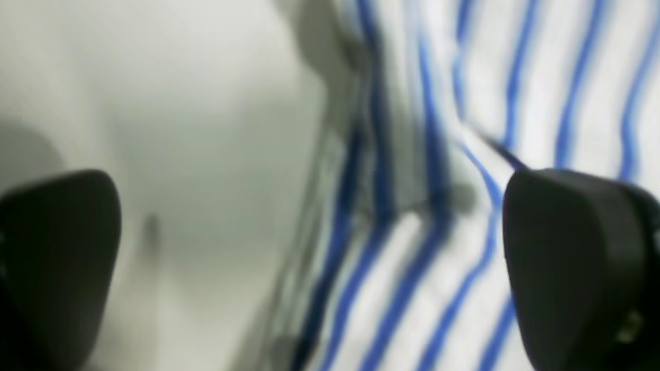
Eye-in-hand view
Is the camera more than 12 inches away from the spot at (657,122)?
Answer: no
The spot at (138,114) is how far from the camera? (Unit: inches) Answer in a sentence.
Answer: The picture puts the spot at (138,114) at a depth of 5.7 inches.
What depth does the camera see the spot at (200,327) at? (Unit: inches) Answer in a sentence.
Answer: The camera is separated from the spot at (200,327) by 5.6 inches.
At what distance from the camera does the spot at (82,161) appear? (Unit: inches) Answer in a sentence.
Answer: The spot at (82,161) lies at roughly 5.6 inches from the camera.
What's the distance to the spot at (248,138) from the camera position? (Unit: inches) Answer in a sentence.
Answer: Looking through the camera, the spot at (248,138) is about 5.7 inches away.
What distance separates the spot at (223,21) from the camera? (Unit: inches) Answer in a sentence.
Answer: Measured from the camera, the spot at (223,21) is 5.8 inches away.
